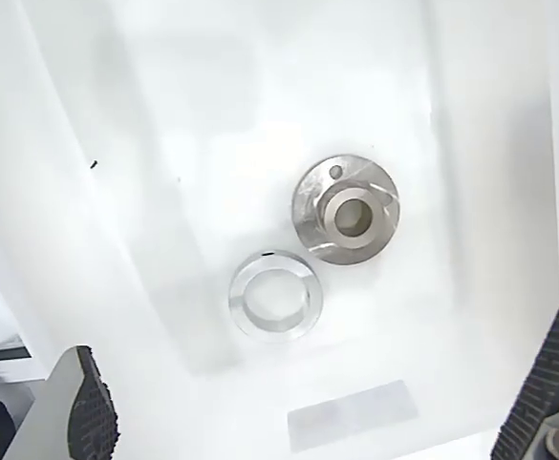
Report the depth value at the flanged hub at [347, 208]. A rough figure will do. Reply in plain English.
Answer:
The estimated depth of the flanged hub at [347, 208] from the camera is 23 centimetres.
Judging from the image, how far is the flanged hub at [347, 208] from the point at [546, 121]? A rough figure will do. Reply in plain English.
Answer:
The segment joining the flanged hub at [347, 208] and the point at [546, 121] has a length of 12 centimetres.
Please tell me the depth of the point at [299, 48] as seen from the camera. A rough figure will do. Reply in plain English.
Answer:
Looking through the camera, the point at [299, 48] is about 23 centimetres away.
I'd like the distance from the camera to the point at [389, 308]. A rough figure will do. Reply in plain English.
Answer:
Measured from the camera, the point at [389, 308] is 26 centimetres away.
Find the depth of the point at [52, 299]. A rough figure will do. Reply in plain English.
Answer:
Measured from the camera, the point at [52, 299] is 25 centimetres away.
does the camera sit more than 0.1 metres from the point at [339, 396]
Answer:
yep
